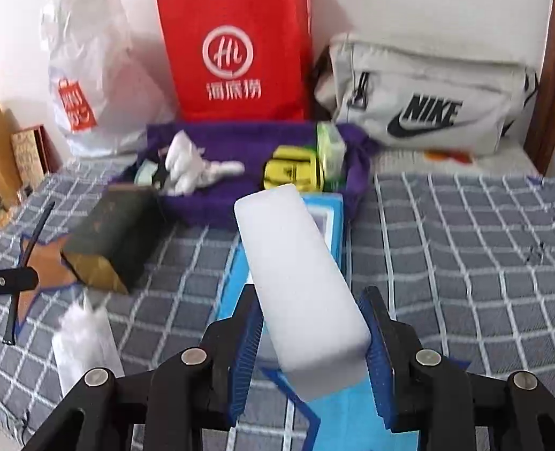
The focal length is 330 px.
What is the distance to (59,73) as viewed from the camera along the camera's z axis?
43.1 centimetres

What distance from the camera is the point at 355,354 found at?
92 mm

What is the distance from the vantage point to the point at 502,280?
0.283 meters

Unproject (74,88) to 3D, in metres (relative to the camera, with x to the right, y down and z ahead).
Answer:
(-0.348, -0.222, 0.442)

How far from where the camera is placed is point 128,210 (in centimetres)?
34.1

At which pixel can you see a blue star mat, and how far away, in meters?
[347,429], 0.210 meters

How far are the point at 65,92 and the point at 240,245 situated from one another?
0.426 metres

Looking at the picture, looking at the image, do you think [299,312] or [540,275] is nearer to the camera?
[299,312]

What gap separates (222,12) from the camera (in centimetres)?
41.8

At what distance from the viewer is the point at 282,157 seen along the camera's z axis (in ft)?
1.455

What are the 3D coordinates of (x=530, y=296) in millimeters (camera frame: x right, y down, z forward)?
(259, 78, 262)

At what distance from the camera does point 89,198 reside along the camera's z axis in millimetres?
477

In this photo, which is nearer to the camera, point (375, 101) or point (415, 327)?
point (415, 327)

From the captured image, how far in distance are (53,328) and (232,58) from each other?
451mm

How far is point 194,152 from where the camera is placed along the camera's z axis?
1.475 ft

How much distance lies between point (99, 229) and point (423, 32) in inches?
23.54

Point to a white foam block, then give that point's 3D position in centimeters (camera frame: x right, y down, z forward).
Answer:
(299, 280), at (0.7, 1.8, 11.0)

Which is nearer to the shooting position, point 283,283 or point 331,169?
point 283,283

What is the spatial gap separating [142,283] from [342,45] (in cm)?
43.1
